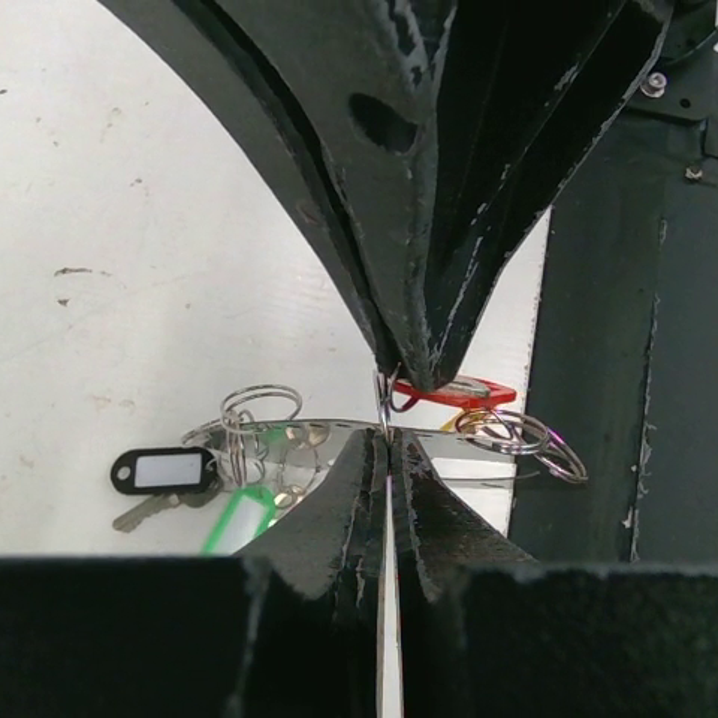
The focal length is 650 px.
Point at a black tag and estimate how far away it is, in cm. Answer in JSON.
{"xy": [148, 470], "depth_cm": 30.0}
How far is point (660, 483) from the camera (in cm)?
32.3
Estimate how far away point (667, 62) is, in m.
0.368
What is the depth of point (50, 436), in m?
0.301
